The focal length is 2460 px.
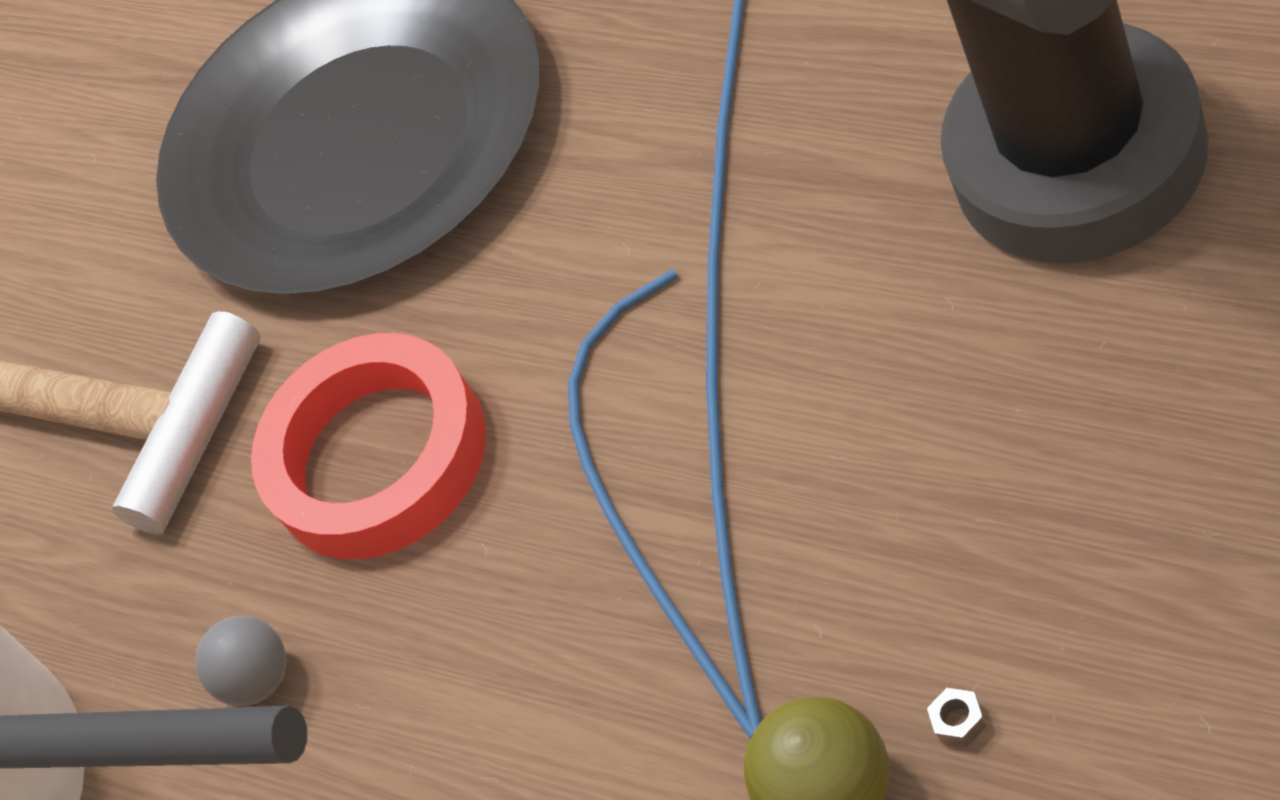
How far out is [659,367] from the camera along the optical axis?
112.4 cm

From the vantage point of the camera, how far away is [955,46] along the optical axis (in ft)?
3.83

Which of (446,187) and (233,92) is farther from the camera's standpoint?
(233,92)

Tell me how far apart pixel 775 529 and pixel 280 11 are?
1.450 ft

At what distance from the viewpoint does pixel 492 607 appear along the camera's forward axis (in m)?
1.08

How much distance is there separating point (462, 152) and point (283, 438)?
0.18m

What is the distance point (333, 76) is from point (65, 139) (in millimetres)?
162

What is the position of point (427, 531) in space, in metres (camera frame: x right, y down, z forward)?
(-0.097, 0.060, 1.115)

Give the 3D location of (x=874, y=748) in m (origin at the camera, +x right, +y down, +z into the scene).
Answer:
(0.090, 0.134, 0.943)

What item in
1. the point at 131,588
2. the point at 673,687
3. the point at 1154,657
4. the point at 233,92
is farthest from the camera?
the point at 233,92

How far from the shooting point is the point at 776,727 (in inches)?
37.19

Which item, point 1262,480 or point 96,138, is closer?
point 1262,480

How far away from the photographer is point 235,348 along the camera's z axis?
118.8 centimetres

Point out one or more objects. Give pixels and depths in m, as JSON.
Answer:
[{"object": "plate", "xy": [343, 136], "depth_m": 1.264}]

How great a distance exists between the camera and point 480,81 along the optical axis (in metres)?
1.25

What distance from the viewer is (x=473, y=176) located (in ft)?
3.96

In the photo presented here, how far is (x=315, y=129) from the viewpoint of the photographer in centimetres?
127.3

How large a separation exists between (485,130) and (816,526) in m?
0.30
